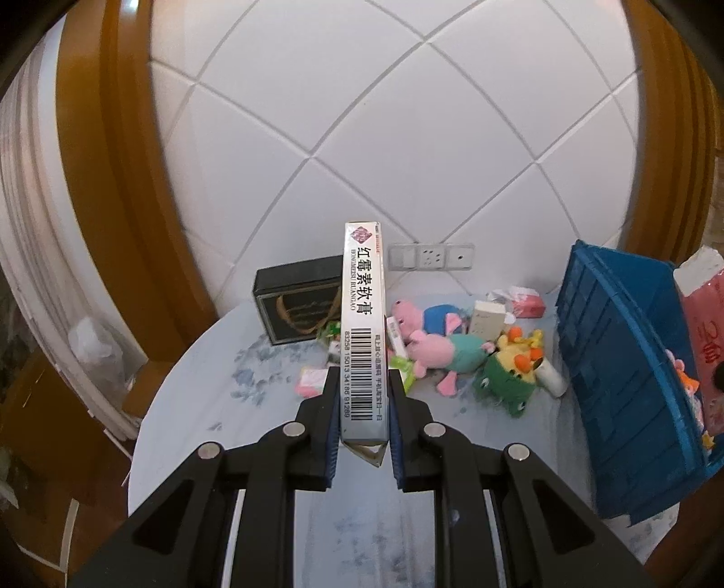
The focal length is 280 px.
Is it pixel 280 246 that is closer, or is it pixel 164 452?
pixel 164 452

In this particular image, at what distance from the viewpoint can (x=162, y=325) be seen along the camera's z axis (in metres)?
0.816

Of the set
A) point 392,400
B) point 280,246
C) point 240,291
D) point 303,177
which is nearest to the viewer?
point 392,400

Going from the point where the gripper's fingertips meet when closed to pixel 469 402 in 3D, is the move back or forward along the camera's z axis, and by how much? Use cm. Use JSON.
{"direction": "forward", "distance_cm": 41.6}

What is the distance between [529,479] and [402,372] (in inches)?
20.70

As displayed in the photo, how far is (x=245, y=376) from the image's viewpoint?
64.8 centimetres

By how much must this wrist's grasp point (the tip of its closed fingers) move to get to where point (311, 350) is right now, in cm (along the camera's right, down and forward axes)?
(-12.6, 8.0, 57.7)

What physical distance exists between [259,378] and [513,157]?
872mm

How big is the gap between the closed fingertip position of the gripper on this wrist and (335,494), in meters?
0.418

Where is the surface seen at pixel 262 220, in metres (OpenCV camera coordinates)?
(-0.282, -0.246, 0.737)

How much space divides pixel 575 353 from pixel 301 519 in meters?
0.643

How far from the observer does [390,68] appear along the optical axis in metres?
0.472

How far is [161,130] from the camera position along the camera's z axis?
0.540 meters

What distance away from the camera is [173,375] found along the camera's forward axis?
0.653m

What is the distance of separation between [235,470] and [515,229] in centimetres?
84.5

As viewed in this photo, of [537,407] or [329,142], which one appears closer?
[537,407]

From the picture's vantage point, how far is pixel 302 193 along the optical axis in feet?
2.254

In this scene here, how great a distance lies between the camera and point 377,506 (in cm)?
39.4

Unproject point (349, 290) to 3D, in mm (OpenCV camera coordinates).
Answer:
(-5, -7, 118)

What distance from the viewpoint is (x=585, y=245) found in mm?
457

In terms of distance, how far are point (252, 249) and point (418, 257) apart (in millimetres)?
497

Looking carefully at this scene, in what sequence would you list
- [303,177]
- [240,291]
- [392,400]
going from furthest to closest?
[240,291] → [303,177] → [392,400]

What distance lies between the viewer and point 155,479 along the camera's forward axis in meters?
0.402

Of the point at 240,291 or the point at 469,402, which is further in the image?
the point at 240,291

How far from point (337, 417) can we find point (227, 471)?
0.044 meters

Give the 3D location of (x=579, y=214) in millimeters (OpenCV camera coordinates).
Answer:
(684, -288, 636)

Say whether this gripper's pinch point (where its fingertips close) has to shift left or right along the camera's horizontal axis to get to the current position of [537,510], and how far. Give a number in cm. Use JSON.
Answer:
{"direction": "right", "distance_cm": 4.1}
